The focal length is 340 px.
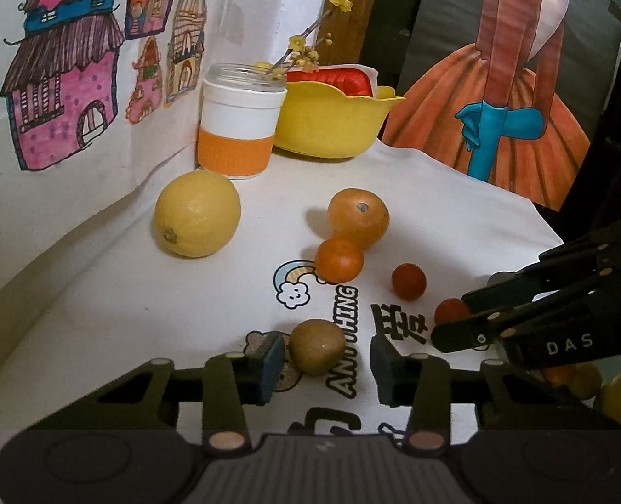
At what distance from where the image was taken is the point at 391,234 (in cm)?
30.0

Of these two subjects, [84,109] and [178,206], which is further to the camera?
[178,206]

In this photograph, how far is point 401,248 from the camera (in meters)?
0.285

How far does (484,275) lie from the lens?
0.901 feet

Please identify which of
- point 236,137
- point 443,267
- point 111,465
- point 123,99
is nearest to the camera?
point 111,465

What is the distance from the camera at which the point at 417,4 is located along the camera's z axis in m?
0.586

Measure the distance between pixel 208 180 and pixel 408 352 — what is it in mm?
160

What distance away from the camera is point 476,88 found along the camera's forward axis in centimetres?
67.6

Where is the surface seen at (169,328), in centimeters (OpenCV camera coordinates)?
(-7.5, 4.0, 16.6)

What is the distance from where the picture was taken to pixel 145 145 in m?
0.213

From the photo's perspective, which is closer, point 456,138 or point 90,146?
point 90,146

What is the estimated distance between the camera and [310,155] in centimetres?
40.6

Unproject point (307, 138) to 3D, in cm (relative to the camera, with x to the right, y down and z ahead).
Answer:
(-0.4, -13.2, 38.2)

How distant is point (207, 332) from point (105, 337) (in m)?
0.056

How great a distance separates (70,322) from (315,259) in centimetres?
15.8

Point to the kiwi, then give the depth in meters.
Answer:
[318, 345], 0.155 meters

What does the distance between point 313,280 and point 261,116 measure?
17.0 centimetres

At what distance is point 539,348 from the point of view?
10.6 centimetres
